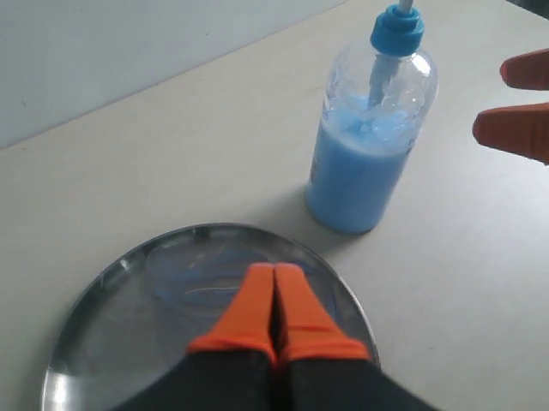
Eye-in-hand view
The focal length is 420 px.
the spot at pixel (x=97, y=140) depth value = 51 centimetres
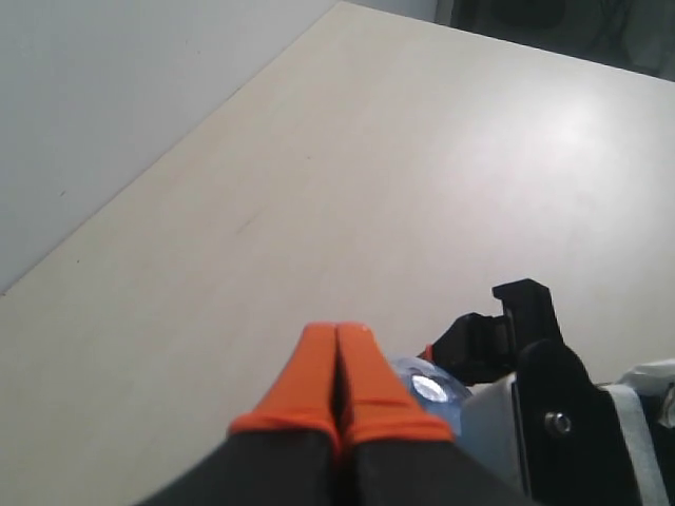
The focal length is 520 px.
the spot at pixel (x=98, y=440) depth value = 36 centimetres
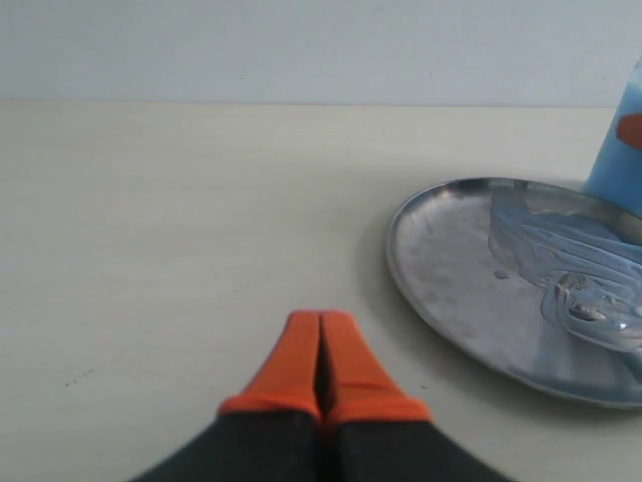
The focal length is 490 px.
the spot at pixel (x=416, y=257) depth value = 40 centimetres
